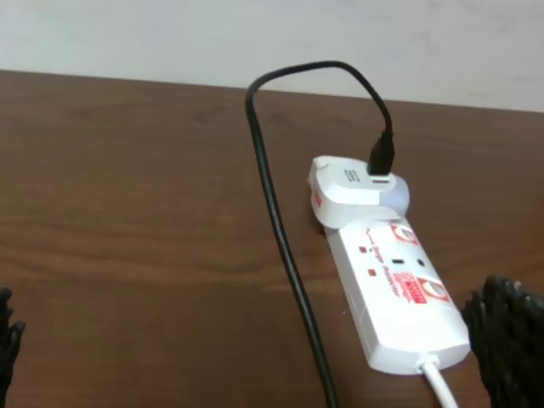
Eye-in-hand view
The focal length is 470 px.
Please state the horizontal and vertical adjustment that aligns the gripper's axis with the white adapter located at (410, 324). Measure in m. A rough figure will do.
right: 0.10 meters, down: 0.13 meters

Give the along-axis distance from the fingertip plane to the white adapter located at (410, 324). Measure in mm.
about 135 millimeters

